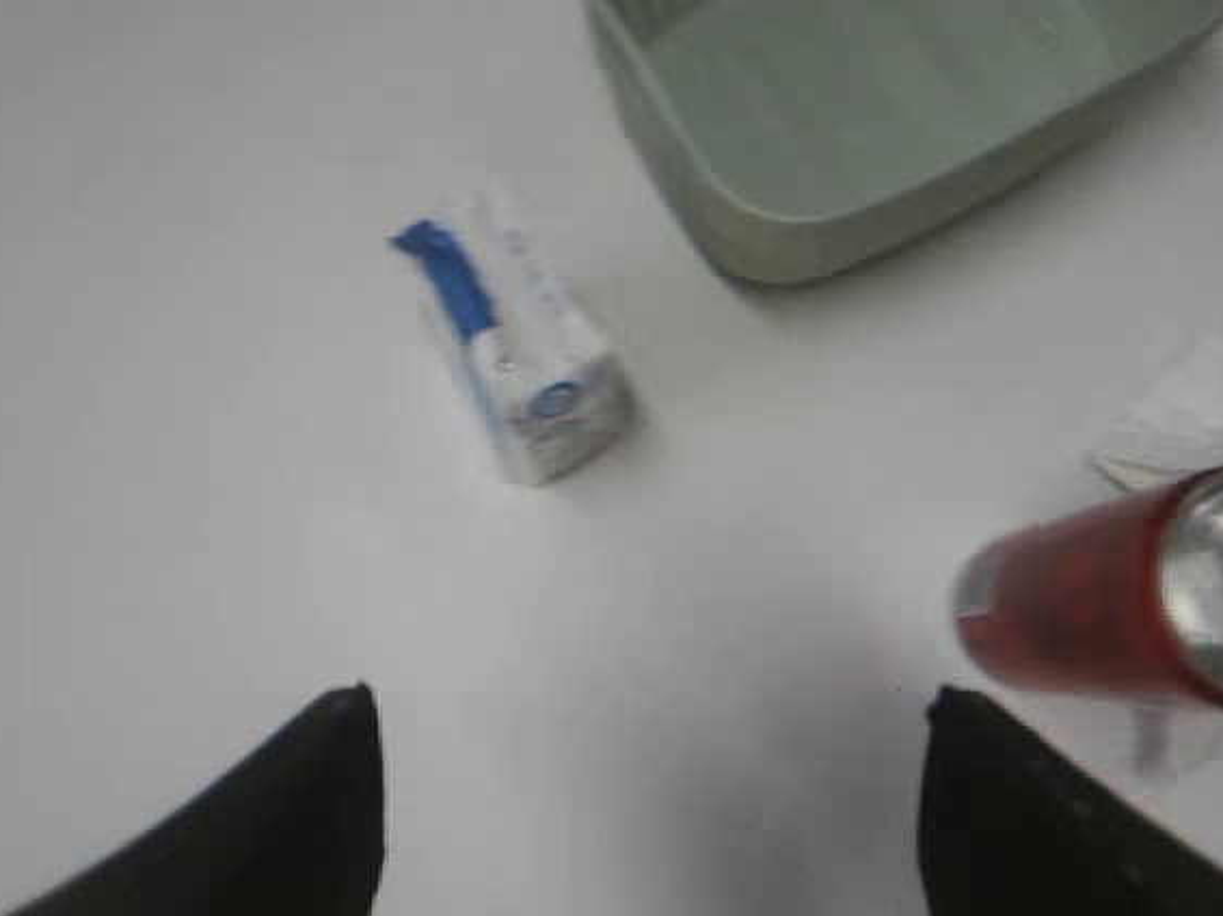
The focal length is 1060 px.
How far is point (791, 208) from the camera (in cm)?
40.2
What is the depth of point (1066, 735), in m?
0.372
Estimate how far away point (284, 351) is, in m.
0.390
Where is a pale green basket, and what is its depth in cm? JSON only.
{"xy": [809, 135], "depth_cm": 41.1}
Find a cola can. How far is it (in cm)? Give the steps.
Location: (1174, 593)
Edge pixels: (1135, 495), (1135, 698)
Size in pixels = 698 - 495 = 203 px
Physical size ≈ 4.9 cm
Distance from the camera = focal length * physical size / size in pixels = 1060 * 4.9 / 203 = 25.6 cm
